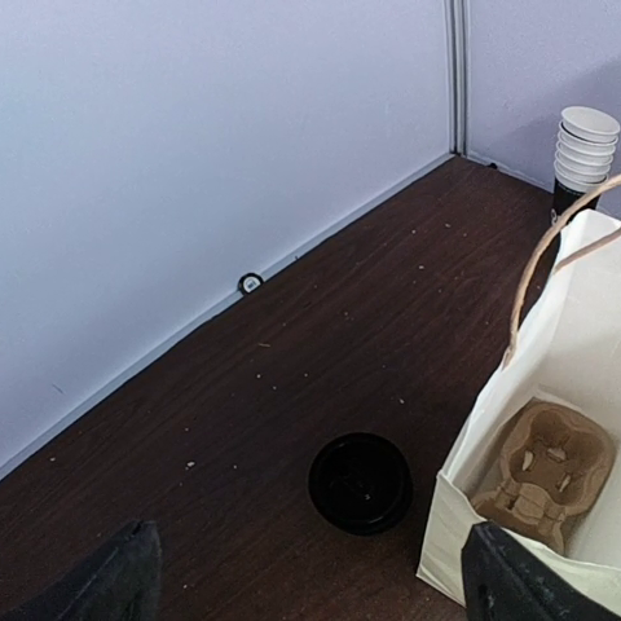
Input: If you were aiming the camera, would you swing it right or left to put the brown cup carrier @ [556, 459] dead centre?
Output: right
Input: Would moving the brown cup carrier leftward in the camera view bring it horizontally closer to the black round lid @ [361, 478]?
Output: yes
